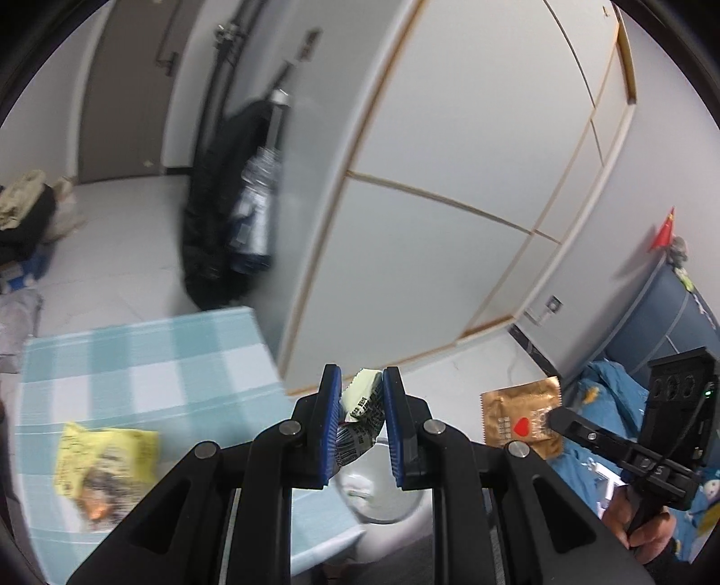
- the depth at the spot at pixel (490, 451)?
(1) 41 mm
(2) 65 mm
(3) 16 mm
(4) 26 mm
- 2
- Estimate the camera's range to the spot at pixel (312, 185).
(1) 98 mm
(2) 235 mm
(3) 363 mm
(4) 152 mm
- 3
- Checking: how far is the spot at pixel (278, 212) from my camera right now?
(1) 117 mm
(2) 58 mm
(3) 464 mm
(4) 233 mm
- 3
- How far is the spot at pixel (219, 356) from where the picture was taken?
(1) 357 mm
(2) 675 mm
- 1
- how far the spot at pixel (219, 356) from the spot at pixel (548, 355)
(1) 1787 mm
(2) 942 mm
- 1
- So how far away from us is the spot at pixel (548, 355) in this picture?
(1) 2884 mm
(2) 11522 mm
(3) 5765 mm
(4) 1443 mm
- 4
- Does the spot at pixel (172, 386) lie farther from the camera than the spot at pixel (462, 307)?
(1) Yes
(2) No
- 2
- Say how far the spot at pixel (312, 185) is from the spot at pixel (462, 307).
(1) 685 mm
(2) 319 mm
- 1
